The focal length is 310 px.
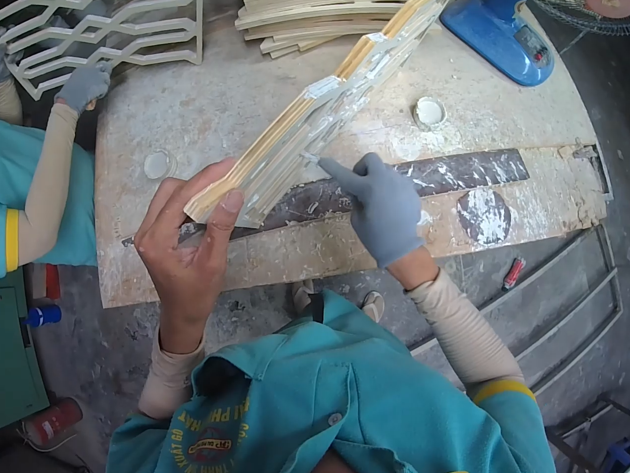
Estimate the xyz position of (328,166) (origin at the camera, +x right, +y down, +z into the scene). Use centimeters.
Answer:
(1.8, -8.8, 37.5)

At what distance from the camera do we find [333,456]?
16.9 centimetres

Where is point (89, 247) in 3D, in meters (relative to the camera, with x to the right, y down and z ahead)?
(-0.557, 0.014, 0.601)

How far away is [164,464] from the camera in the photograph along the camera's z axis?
0.161 metres

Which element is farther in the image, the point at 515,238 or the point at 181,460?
the point at 515,238

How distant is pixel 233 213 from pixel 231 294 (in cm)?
124.7

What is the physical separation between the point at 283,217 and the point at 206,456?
416mm

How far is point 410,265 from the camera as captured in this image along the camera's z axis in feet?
1.085

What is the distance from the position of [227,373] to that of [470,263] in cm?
140.2

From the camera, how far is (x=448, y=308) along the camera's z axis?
0.322 m

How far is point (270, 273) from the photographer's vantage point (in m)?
0.518

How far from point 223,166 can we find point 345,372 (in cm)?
19.7

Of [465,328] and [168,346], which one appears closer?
[168,346]

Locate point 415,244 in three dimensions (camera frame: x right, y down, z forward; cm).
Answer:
(11.7, 0.8, 34.1)

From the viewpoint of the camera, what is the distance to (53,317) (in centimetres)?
134.6

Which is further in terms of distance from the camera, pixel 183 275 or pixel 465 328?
pixel 465 328

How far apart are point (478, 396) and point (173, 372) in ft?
1.150

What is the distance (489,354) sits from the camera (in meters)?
0.313

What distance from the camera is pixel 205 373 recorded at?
23.3 cm

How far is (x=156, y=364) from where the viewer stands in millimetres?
252

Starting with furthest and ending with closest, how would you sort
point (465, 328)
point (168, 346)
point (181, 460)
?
1. point (465, 328)
2. point (168, 346)
3. point (181, 460)

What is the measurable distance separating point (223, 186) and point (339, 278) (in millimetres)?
1181

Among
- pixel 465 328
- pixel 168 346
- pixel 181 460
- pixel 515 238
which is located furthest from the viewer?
pixel 515 238
